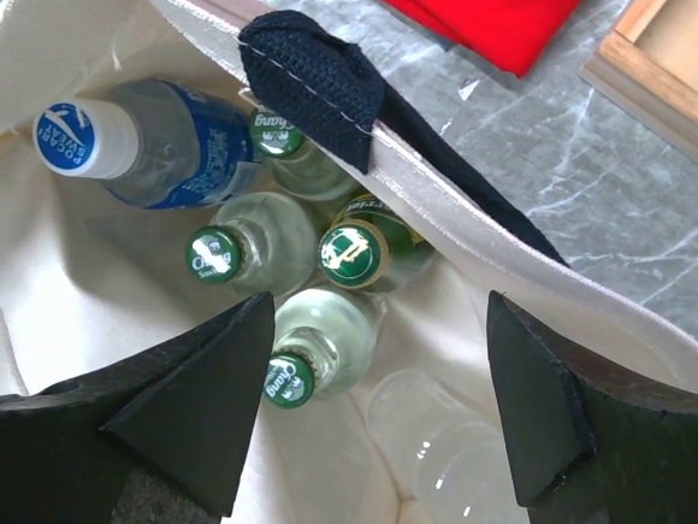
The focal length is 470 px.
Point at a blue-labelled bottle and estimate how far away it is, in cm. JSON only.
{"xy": [164, 145], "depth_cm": 20.2}
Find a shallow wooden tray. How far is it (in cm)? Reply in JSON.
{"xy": [682, 60], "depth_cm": 34.4}
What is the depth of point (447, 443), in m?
0.271
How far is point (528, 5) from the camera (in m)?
0.317
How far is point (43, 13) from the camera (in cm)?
12.2
